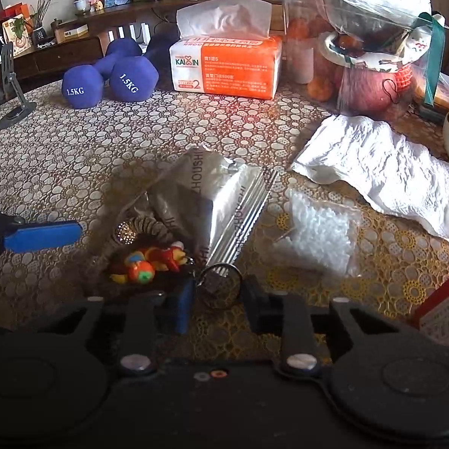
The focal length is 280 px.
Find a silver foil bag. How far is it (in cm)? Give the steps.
Location: (209, 198)
Endpoints: (160, 175), (253, 227)
Size in the image = sqrt((253 - 160)^2 + (227 - 175)^2) = 107 px
Real size: about 6.9 cm
Distance = focal length * real size / size in the image = 280 * 6.9 / 107 = 18.1 cm
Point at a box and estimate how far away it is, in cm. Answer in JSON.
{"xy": [209, 65], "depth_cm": 30.2}
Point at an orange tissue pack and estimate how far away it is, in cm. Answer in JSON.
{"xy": [226, 53], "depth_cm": 28.6}
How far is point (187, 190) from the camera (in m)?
0.17
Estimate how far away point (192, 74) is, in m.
0.32
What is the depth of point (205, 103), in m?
0.33
